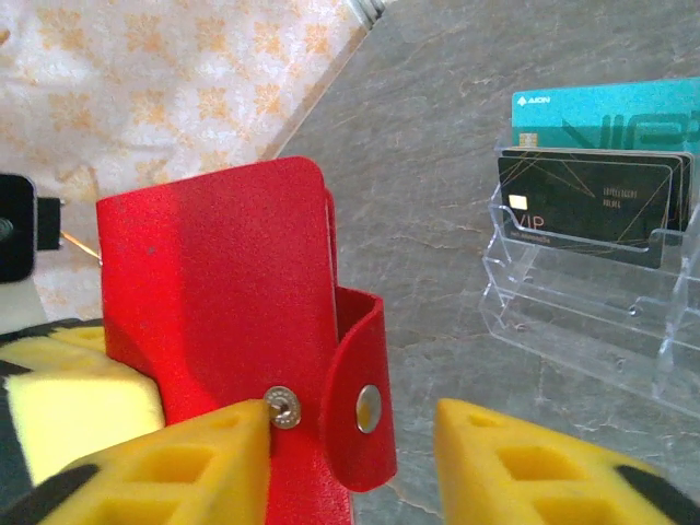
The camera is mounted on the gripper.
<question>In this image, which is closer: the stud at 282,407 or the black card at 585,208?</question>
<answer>The stud is closer to the camera.</answer>
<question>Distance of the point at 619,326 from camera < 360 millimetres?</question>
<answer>Yes</answer>
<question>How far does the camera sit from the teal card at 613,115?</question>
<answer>It's 208 millimetres away.</answer>
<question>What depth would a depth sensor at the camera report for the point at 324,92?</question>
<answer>The depth is 670 millimetres.</answer>
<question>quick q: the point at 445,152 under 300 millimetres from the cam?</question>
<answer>No</answer>
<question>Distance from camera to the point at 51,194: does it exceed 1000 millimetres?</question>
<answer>No</answer>
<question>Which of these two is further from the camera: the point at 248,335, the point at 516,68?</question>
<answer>The point at 516,68 is deeper.</answer>
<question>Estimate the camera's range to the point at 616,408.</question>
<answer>It's roughly 229 millimetres from the lens.</answer>
